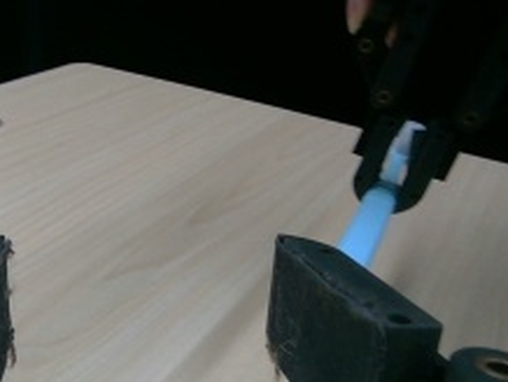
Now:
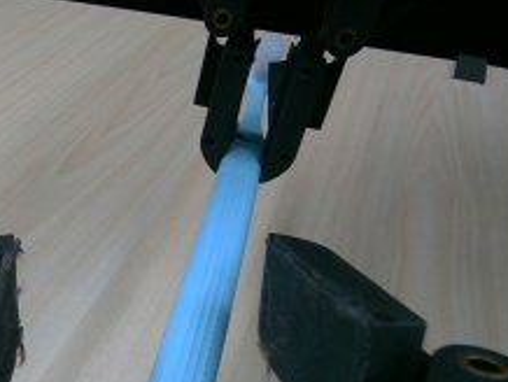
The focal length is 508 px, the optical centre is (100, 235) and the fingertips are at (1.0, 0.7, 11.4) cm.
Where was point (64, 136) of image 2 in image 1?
[193, 195]
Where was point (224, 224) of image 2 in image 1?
[362, 236]
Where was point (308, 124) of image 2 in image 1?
[435, 175]
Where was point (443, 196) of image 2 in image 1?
out of view
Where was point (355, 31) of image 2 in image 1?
[478, 114]
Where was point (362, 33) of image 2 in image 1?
[482, 116]
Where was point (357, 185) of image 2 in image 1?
[459, 270]
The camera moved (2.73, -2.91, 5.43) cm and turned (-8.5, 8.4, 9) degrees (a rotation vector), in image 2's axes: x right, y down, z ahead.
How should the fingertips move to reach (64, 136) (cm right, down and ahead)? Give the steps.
In image 1: (193, 195)
Lens distortion: small
With the camera's turn undone = (193, 195) rotated by (8.5, -8.4, -9) degrees = (106, 111)
Disparity in x = 106 − 64 = 42 px
Pixels from centre = 106 − 100 = 6 px
Depth = (focal length × move right − pixels from centre × move ahead) / disparity = (508 × 2.73 − 6 × 5.43) / 42 = (1386.84 − 32.58) / 42 = 1354.26 / 42 = 32.2 cm
Right of the camera = (x − centre x) × depth / focal length = (64 − 100) × 32.2 / 508 = -2.3 cm
Down from the camera = (y − centre y) × depth / focal length = (136 − 235) × 32.2 / 508 = -6.3 cm
From the fingertips = (right, down, depth) − fingertips = (-2.3, -6.3, 32.2) − (1.0, 0.7, 11.4) = (-3.3, -7.0, 20.8) cm
Between the fingers? no
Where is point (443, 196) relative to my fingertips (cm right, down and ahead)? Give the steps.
In image 1: out of view, so can't triangulate
Depth by eye ≈ 27.6 cm
Right of the camera ≈ 18.9 cm
Down from the camera ≈ -2.1 cm
From the fingertips = (right, down, depth) − fingertips = (18.9, -2.1, 27.6) − (1.0, 0.7, 11.4) = (17.9, -2.8, 16.2) cm
Between the fingers? no
